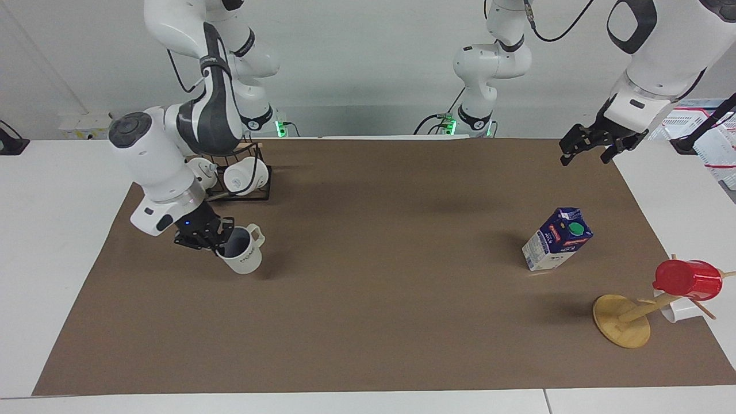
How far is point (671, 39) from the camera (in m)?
0.499
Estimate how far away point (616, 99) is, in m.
0.570
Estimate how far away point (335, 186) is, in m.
1.120
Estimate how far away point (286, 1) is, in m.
1.453
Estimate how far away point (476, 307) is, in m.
0.898
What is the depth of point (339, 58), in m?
1.672
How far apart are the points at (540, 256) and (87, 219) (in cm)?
126.9
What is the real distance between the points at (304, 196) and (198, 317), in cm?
43.9
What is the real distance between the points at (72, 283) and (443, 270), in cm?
96.7
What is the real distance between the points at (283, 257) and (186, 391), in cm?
36.8
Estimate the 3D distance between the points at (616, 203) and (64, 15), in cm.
218.5
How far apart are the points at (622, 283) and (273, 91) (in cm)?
165.4
